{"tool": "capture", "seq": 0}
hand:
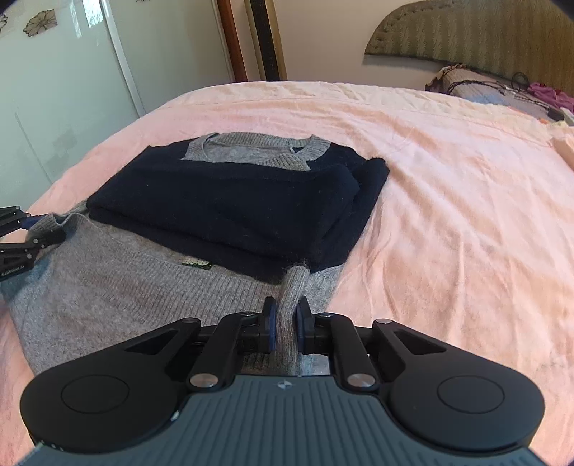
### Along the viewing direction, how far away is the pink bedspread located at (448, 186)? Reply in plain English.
Measured from the camera, the pink bedspread located at (448, 186) is 23.1 cm away.

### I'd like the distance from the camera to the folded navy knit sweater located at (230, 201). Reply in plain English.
The range from the camera to the folded navy knit sweater located at (230, 201) is 23.5 cm.

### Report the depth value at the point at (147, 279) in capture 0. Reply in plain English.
In camera coordinates, the point at (147, 279) in capture 0 has a depth of 19.7 cm.

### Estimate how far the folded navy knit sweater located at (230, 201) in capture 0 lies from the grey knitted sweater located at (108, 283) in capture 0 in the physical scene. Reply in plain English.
The grey knitted sweater located at (108, 283) in capture 0 and the folded navy knit sweater located at (230, 201) in capture 0 are 13.6 cm apart.

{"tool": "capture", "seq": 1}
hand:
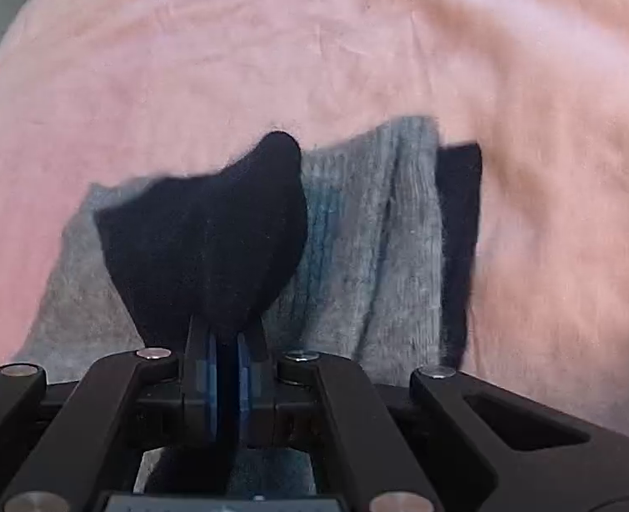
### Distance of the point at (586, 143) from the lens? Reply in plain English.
Along the camera's viewing axis, the point at (586, 143) is 16.4 cm out.

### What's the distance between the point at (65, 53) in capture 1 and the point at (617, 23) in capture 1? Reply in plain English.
The vector from the point at (65, 53) in capture 1 to the point at (617, 23) in capture 1 has a length of 47.6 cm.

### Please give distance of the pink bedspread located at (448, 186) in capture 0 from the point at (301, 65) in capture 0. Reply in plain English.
The point at (301, 65) in capture 0 lies at a distance from the pink bedspread located at (448, 186) in capture 0 of about 130.4 cm.

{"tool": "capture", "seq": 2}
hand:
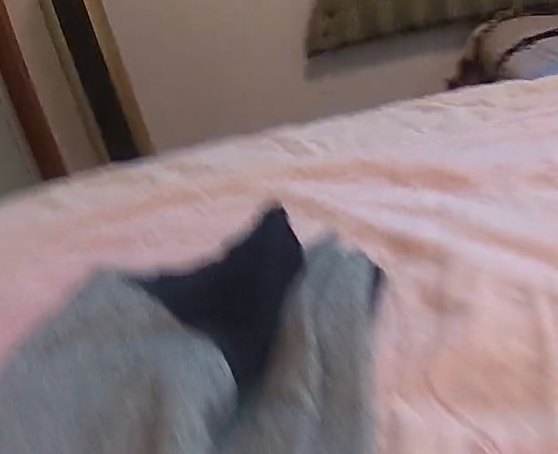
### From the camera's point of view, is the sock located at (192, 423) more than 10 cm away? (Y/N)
Y.

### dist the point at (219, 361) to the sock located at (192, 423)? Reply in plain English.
The direct distance between the point at (219, 361) and the sock located at (192, 423) works out to 3.4 cm.

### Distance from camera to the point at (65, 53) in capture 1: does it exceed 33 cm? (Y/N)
Y.

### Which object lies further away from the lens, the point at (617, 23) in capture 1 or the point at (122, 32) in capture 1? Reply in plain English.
Comparing the point at (122, 32) in capture 1 and the point at (617, 23) in capture 1, the more distant object is the point at (122, 32) in capture 1.

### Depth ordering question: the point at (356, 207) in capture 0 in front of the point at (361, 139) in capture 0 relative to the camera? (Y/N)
Y.

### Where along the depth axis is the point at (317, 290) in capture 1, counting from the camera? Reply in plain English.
Looking through the camera, the point at (317, 290) in capture 1 is about 15.2 cm away.

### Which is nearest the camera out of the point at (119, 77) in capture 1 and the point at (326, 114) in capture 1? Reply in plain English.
In the comparison between the point at (119, 77) in capture 1 and the point at (326, 114) in capture 1, the closer to the camera is the point at (326, 114) in capture 1.

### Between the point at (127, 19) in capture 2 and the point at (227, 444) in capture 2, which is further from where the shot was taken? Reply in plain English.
Of the point at (227, 444) in capture 2 and the point at (127, 19) in capture 2, the more distant from the viewpoint is the point at (127, 19) in capture 2.

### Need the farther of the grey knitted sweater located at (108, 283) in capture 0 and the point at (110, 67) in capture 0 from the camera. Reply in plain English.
Of the pair the grey knitted sweater located at (108, 283) in capture 0 and the point at (110, 67) in capture 0, the one farther out is the point at (110, 67) in capture 0.

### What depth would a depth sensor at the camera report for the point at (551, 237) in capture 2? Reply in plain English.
The point at (551, 237) in capture 2 has a depth from the camera of 33.4 cm.

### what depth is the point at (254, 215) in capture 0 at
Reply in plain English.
The distance between the lens and the point at (254, 215) in capture 0 is 21.5 cm.

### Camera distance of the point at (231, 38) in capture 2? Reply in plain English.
The point at (231, 38) in capture 2 is at a depth of 148.3 cm.

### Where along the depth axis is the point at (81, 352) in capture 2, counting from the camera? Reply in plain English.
The distance between the lens and the point at (81, 352) in capture 2 is 30.6 cm.

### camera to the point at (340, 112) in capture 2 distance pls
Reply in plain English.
Measured from the camera, the point at (340, 112) in capture 2 is 151.7 cm away.

